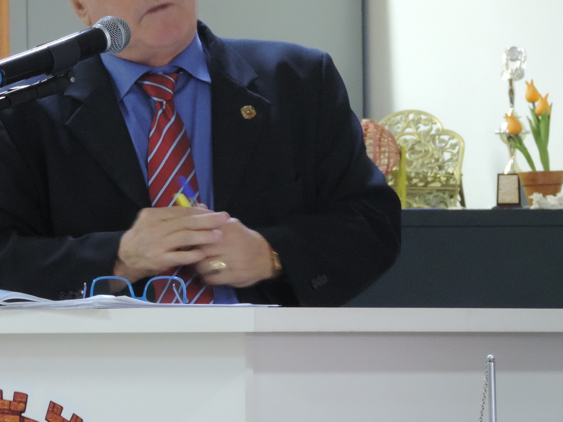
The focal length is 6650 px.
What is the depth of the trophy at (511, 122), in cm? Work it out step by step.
Opposite edges: (511, 47), (510, 207)
Real span ≈ 29.7 cm
Span in the image = sqrt((511 - 510)^2 + (207 - 47)^2) = 160 px
Distance = focal length * real span / span in the image = 6650 * 29.7 / 160 = 1234.4 cm
